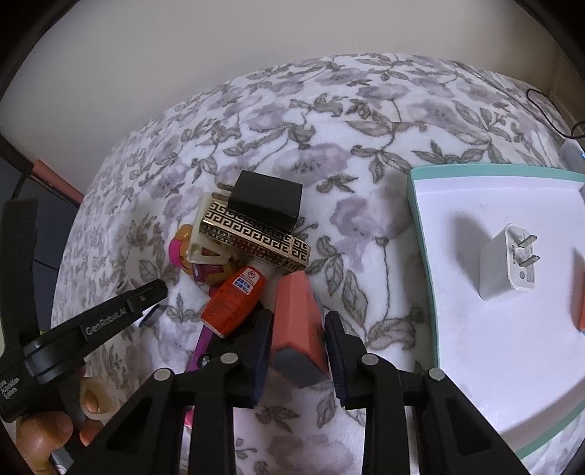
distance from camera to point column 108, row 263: 27.0 cm
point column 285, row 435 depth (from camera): 13.0 cm
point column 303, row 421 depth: 13.1 cm
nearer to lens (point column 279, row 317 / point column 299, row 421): Point column 279, row 317
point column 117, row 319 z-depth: 8.1 cm
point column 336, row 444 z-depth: 11.8 cm
